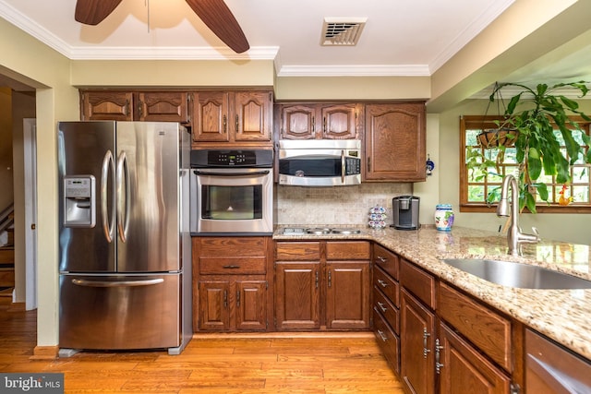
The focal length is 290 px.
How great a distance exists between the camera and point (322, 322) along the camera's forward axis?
102 inches

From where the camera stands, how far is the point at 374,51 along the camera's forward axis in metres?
2.48

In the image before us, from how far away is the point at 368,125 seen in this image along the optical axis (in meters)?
2.88

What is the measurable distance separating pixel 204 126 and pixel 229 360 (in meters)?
1.92

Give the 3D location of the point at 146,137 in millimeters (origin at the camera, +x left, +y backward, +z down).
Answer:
(1141, -2248, -452)

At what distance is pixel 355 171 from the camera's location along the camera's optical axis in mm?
2850

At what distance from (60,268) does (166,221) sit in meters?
0.90

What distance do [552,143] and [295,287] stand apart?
2.63m

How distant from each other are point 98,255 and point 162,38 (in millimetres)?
1742

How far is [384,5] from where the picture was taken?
1.88m

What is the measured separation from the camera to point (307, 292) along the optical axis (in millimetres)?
2590

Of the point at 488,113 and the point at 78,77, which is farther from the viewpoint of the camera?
the point at 488,113

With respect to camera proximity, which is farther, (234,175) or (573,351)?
(234,175)

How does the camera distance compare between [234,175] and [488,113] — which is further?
[488,113]

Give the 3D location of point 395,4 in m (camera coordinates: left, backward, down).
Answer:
(-0.63, -1.86, -1.22)

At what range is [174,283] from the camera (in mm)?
2295

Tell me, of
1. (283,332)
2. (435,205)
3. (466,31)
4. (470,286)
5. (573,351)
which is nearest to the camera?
(573,351)

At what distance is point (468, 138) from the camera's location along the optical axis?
11.3ft

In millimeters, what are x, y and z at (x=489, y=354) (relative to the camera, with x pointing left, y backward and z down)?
(-673, -1018, 547)

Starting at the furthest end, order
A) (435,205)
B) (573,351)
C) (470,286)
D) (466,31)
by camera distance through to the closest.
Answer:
(435,205)
(466,31)
(470,286)
(573,351)

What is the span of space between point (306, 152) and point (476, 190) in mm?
2163

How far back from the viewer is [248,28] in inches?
83.7

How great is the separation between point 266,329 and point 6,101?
574cm
